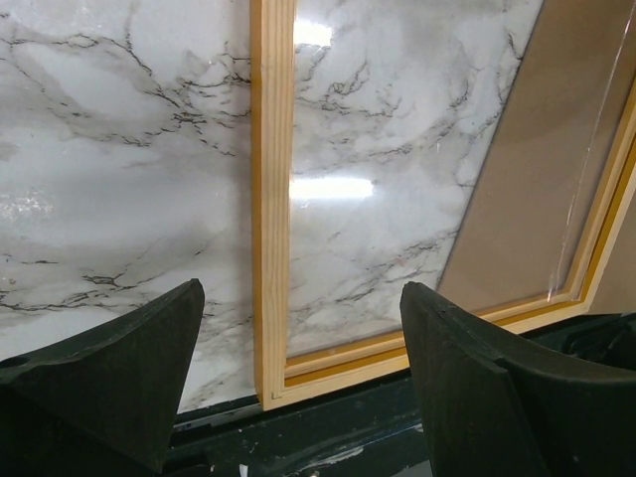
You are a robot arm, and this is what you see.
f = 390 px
- From where this photo was taken, how far away is the spot at pixel (307, 354)?
(1) 468 millimetres
(2) 276 millimetres
- (2) 276 millimetres
- From where this photo was taken, how far away is the spot at pixel (500, 56)?
(1) 144 millimetres
(2) 746 millimetres
(3) 431 millimetres
(4) 249 millimetres
- (4) 249 millimetres
- From where this photo was taken, how far away is the spot at pixel (165, 215)?
(1) 196 millimetres
(2) 22 millimetres
(3) 94 millimetres
(4) 45 millimetres
- (1) 196 millimetres
- From where this photo was taken, how far away is the spot at pixel (320, 228)?
(1) 932 millimetres
(2) 473 millimetres
(3) 240 millimetres
- (3) 240 millimetres
- From where this photo was taken, how far away is the spot at pixel (536, 120)?
(1) 285 millimetres
(2) 188 millimetres
(3) 431 millimetres
- (1) 285 millimetres
- From where this photo was taken, how far away is the spot at pixel (447, 116)?
(1) 250 millimetres
(2) 451 millimetres
- (1) 250 millimetres
